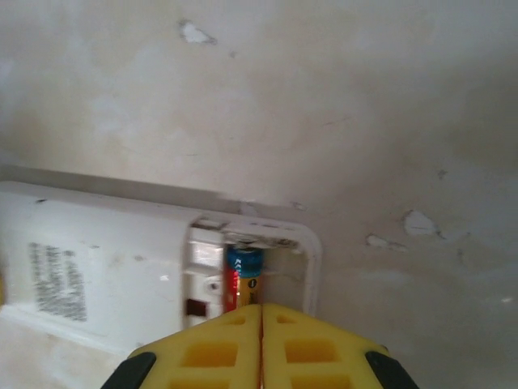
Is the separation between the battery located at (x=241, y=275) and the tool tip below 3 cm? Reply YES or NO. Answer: YES
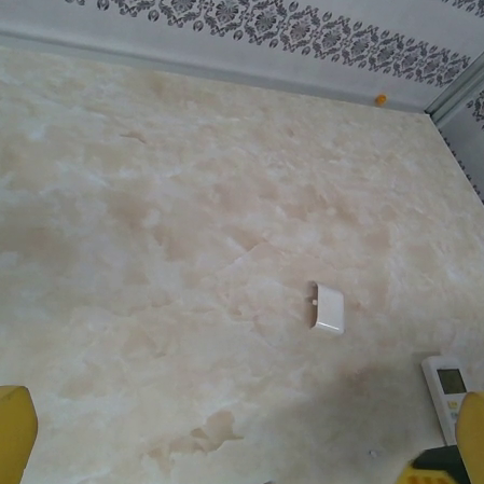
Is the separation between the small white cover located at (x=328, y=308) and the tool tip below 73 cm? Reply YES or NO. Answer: YES
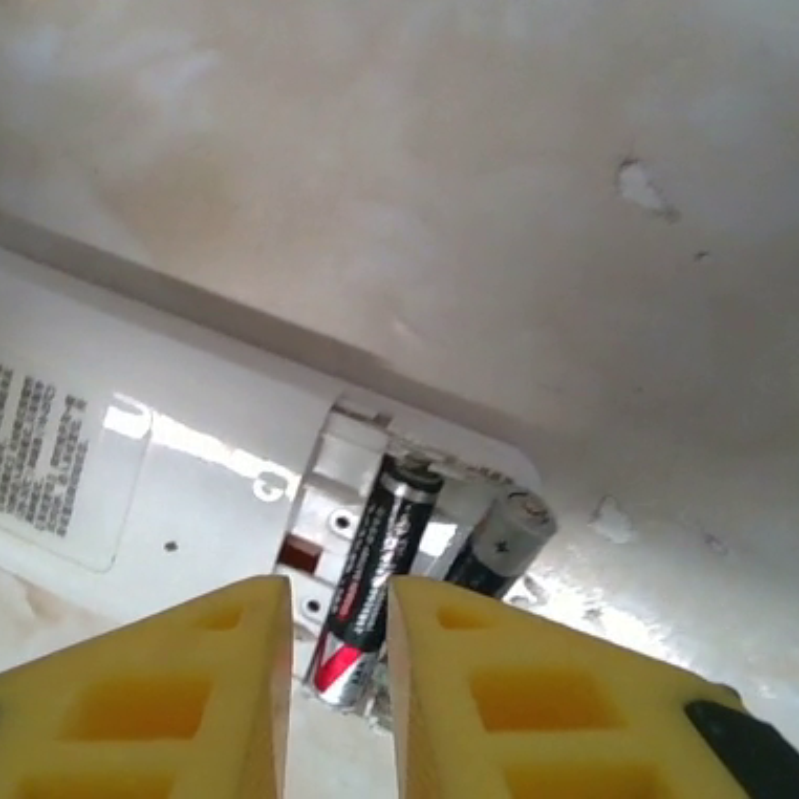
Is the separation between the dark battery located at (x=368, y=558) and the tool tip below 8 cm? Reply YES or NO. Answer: YES
